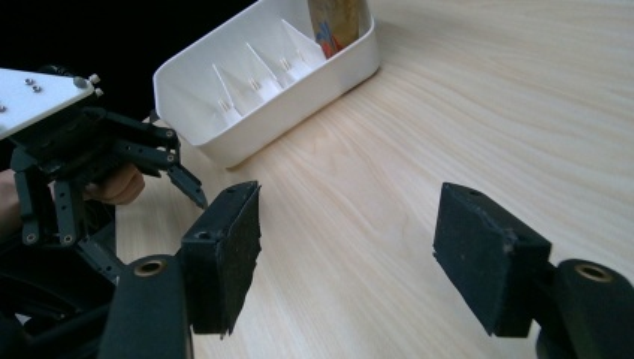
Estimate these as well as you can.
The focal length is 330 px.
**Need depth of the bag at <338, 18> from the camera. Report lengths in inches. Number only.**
12.6

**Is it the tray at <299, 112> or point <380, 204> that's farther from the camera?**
tray at <299, 112>

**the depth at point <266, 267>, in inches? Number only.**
10.4

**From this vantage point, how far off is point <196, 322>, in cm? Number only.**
7.3

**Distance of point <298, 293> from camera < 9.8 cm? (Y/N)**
N

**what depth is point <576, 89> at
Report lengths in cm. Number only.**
24.1

